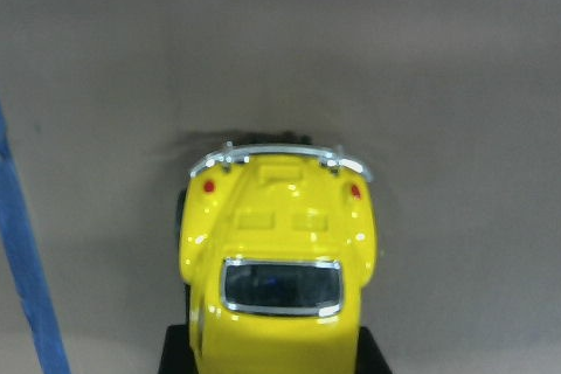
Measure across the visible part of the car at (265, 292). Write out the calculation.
Real size ≈ 4.0 cm
Endpoints: (188, 292), (360, 292)
Size in the image = 360 − 188 = 172 px
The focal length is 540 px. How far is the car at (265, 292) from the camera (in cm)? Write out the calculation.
Depth = focal length × real size / size in the image = 540 × 4.0 / 172 = 12.6 cm
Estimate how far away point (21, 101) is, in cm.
13.7
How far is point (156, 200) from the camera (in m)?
0.150
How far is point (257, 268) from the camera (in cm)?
12.0
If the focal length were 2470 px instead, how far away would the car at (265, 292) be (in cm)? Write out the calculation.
Depth = focal length × real size / size in the image = 2470 × 4.0 / 172 = 57.4 cm
